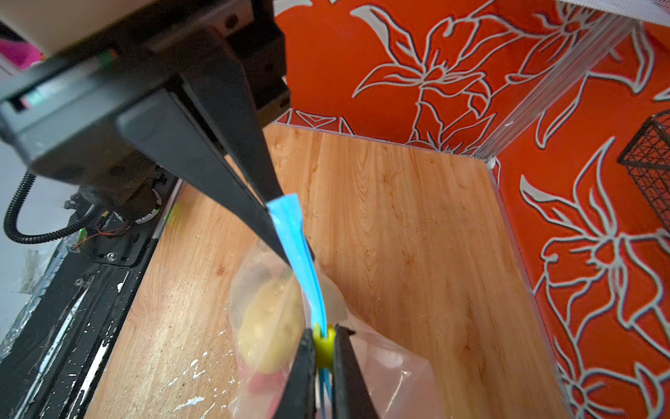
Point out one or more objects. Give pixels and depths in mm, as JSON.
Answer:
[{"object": "slider", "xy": [323, 345], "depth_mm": 87}]

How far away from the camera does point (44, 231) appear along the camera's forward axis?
1.223ft

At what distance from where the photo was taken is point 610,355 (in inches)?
15.99

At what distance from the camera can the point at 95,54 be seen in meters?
0.076

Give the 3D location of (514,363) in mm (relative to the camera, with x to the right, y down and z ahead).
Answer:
(308, 248, 440)

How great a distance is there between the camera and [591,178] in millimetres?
458

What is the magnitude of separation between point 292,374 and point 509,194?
2.336 feet

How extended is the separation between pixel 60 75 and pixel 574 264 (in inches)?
26.41

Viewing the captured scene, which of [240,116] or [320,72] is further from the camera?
[320,72]

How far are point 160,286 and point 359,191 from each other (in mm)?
404

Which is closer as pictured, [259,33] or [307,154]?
[259,33]

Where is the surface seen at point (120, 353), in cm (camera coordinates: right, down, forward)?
(-30.4, 19.1, 33.4)

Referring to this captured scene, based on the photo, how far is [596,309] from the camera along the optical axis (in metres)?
0.429

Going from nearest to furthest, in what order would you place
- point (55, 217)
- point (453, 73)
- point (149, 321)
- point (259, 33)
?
1. point (259, 33)
2. point (149, 321)
3. point (55, 217)
4. point (453, 73)

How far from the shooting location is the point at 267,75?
121 mm

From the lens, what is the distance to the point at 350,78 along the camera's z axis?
21.53 inches

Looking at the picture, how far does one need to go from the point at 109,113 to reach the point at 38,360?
1.515 ft

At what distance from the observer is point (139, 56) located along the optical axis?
7.7 centimetres
